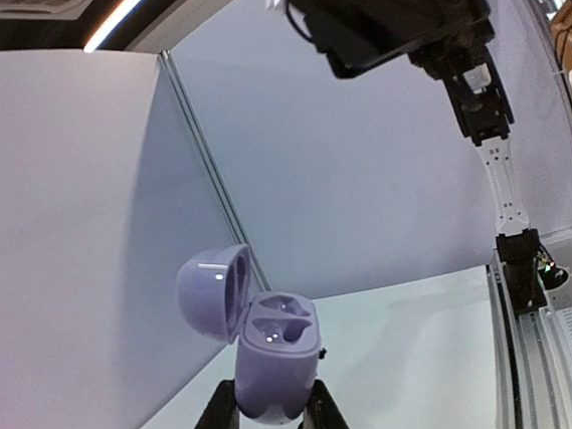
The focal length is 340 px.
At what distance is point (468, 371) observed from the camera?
1.512 feet

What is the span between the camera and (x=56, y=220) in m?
0.62

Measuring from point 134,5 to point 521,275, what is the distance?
9.117 feet

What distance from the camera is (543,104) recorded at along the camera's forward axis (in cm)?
63.5

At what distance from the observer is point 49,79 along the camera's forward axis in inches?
26.17

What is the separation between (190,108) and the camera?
1.07m

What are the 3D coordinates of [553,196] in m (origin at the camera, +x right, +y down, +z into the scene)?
(0.672, -0.047, 0.683)

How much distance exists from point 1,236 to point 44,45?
8.679 ft

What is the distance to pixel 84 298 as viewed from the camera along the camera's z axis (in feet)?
2.08

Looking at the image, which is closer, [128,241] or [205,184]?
[128,241]

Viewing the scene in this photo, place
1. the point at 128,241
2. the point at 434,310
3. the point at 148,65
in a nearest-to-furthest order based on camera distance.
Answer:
the point at 434,310, the point at 128,241, the point at 148,65

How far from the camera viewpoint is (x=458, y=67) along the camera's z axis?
0.25 meters

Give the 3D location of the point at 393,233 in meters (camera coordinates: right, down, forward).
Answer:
(0.293, 0.051, 0.905)

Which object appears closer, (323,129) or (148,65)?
(323,129)

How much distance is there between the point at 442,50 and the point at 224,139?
2.999 ft

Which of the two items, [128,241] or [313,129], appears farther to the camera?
[313,129]

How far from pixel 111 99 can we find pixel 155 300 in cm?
55.5

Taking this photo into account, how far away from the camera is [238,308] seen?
0.309 feet

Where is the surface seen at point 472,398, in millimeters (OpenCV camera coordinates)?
(277, 266, 403)

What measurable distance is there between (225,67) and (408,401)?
3.205ft

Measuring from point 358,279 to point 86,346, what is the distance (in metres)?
0.75

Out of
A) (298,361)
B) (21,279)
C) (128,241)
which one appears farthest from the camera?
(128,241)

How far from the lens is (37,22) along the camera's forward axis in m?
1.81
